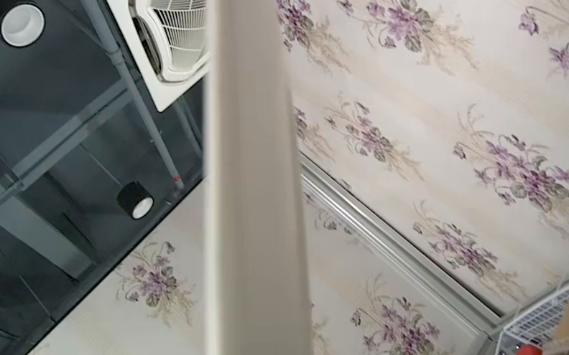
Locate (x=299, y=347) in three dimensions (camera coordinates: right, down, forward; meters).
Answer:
(0.002, 0.024, 0.078)

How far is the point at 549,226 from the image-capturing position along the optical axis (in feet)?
1.92

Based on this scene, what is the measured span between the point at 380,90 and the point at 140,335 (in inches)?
21.59

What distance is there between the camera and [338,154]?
82.8 centimetres

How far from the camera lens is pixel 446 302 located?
32.54 inches

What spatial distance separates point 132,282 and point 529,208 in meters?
0.64

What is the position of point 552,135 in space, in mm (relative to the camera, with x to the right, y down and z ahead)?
(271, -41, 490)

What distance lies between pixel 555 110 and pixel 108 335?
73.4 centimetres

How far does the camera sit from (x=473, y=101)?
53.1cm

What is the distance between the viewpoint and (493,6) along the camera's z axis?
43.4cm

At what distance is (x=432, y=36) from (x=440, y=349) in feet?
1.70

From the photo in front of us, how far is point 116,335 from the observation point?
0.83 m

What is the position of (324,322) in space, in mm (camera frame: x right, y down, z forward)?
(68, 224, 842)

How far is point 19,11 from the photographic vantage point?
5.142 ft

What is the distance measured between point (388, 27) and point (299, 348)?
515 mm

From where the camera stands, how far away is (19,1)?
5.139 ft

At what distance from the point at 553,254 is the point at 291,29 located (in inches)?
17.27

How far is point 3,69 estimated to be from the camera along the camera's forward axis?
8.558 ft
